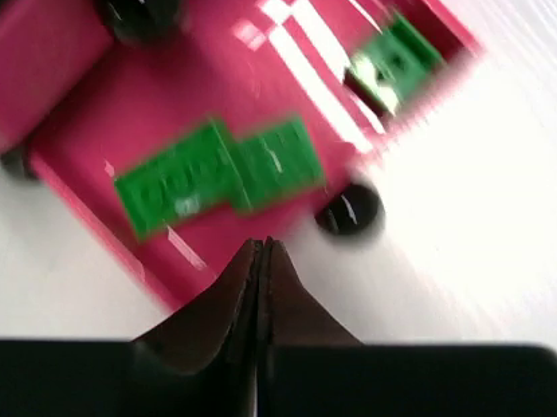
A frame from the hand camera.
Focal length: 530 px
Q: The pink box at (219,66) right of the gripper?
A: No.
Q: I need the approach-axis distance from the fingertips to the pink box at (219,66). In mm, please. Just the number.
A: 125
